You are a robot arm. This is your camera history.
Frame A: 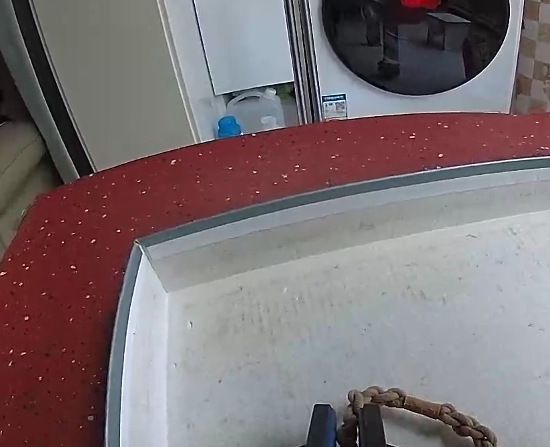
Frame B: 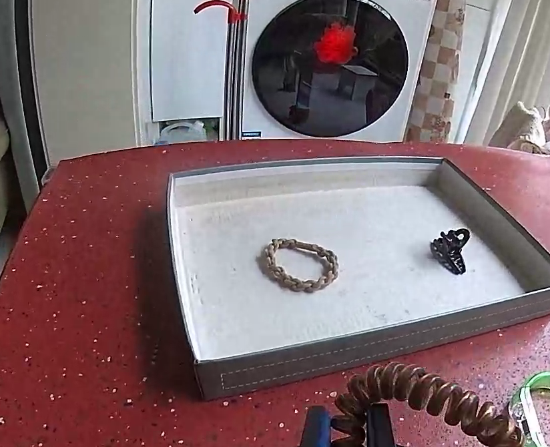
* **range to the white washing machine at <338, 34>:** 1174mm.
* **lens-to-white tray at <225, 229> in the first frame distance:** 184mm.
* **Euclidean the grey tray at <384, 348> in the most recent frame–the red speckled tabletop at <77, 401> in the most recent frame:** 194mm.
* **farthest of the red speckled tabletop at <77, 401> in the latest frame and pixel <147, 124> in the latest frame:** Pixel <147, 124> in the latest frame.
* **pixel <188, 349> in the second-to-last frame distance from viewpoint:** 171mm.
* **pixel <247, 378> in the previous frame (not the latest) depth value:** 154mm.
